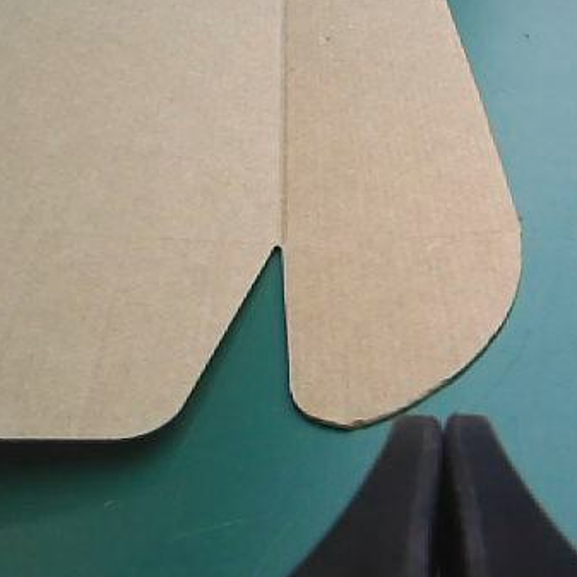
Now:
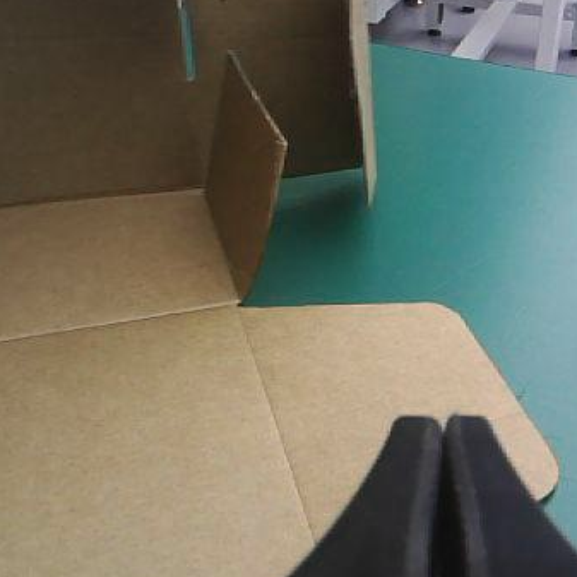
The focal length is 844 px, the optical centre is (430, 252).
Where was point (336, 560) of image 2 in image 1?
on the gripper
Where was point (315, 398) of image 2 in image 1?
[219, 261]
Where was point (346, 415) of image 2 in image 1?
[253, 274]
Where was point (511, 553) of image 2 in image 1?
on the gripper
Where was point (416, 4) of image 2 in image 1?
out of view
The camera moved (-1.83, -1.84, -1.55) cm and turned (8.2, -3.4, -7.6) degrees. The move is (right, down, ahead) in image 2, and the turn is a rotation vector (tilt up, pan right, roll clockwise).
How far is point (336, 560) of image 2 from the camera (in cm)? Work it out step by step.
Match in image 1: it moves with the camera, so can't triangulate
Estimated depth ≈ 8.1 cm
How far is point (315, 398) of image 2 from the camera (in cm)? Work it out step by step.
Match in image 1: (219, 261)
Lens distortion: small
Without the rotation = (219, 261) rotated by (-8.2, 3.4, 7.6) degrees = (262, 357)
Parallax in x = 262 − 315 = -53 px
Pixels from centre = 262 − 430 = -168 px
Depth = (focal length × move right − pixels from centre × move ahead) ÷ parallax = (844 × (-1.83) − (-168) × (-1.55)) ÷ (-53) = (-1544.52 − 260.4) ÷ (-53) = -1804.92 ÷ (-53) = 34.1 cm
